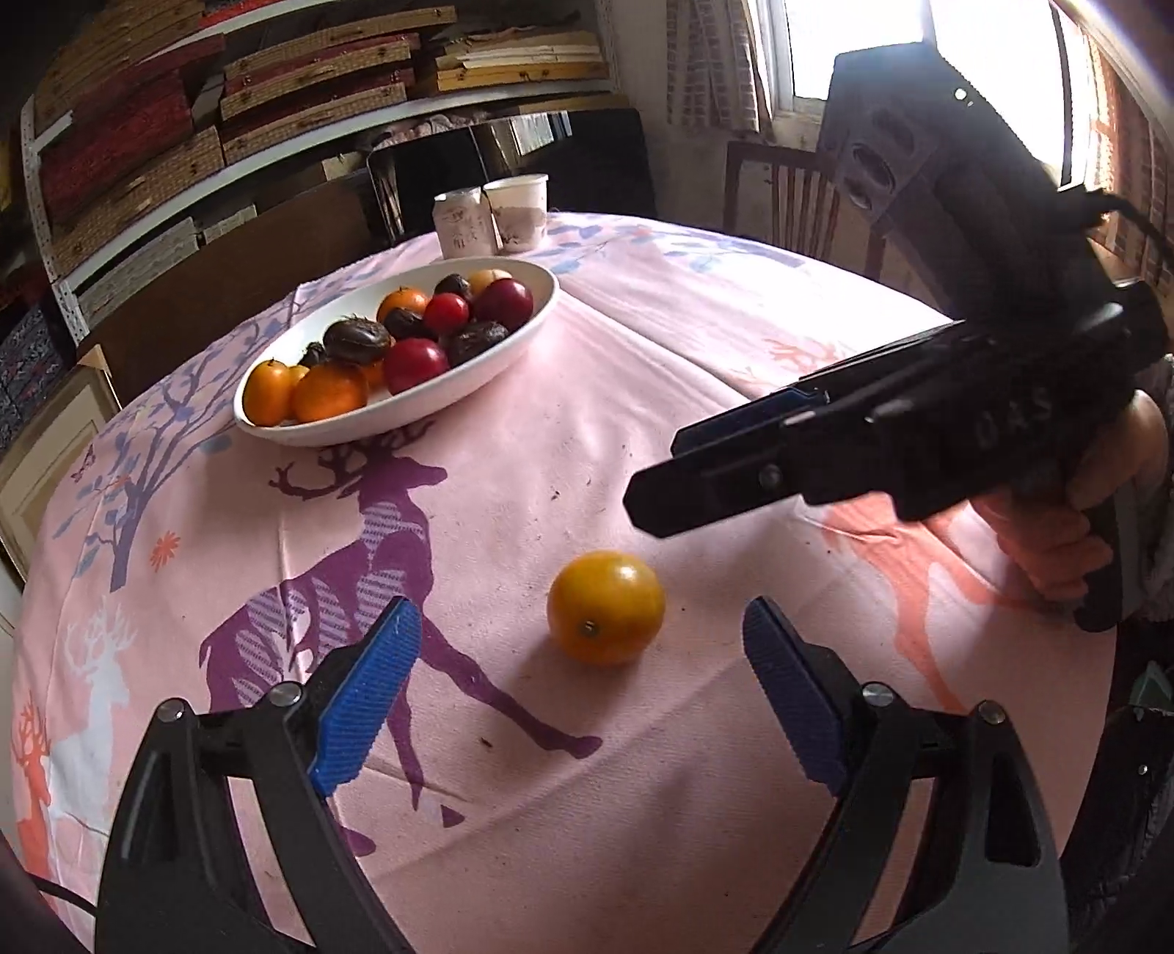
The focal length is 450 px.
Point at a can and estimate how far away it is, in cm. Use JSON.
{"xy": [461, 220], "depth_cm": 41.7}
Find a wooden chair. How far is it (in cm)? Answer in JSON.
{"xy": [793, 198], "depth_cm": 71.0}
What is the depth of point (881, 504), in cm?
16.8
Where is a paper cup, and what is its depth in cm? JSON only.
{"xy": [518, 209], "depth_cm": 43.0}
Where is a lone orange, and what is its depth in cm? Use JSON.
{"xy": [606, 607], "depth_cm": 12.3}
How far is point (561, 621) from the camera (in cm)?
12.9
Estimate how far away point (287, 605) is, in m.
0.170
